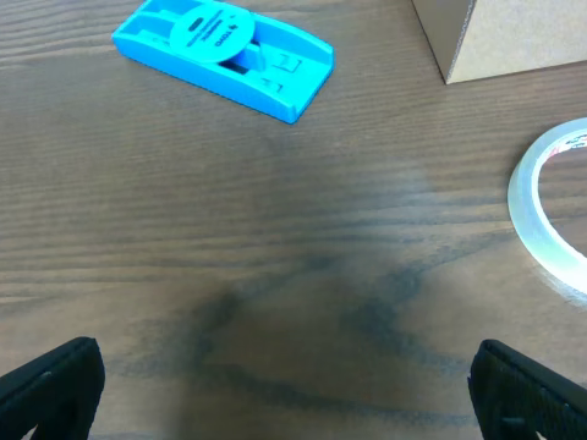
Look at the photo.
Query: In this picture, how far from the camera is the surface at <504, 298> in centimetres? Just the number.
Result: 18.1
Query: distance from the surface at <504, 298> to the surface at <230, 77> in centimetres? Just the number.
Result: 18.3
Query: Tell me: the surface at <33, 373> or the surface at <230, 77>, which is nearer the camera?
Result: surface at <33, 373>
Query: Compare the depth of the surface at <570, 212> and the surface at <336, 45>; which is closer to the camera?
Result: surface at <570, 212>
Query: How far from the camera would you say the surface at <186, 31> is in centimetres? Just the number.
Result: 24.1
Query: In this picture, how far from the camera is the surface at <531, 51> in centimetres? Just the number.
Result: 22.3
Query: What is the distance between the surface at <186, 31> and the surface at <531, 51>, measured point to point in centimetres? Just the number.
Result: 20.1
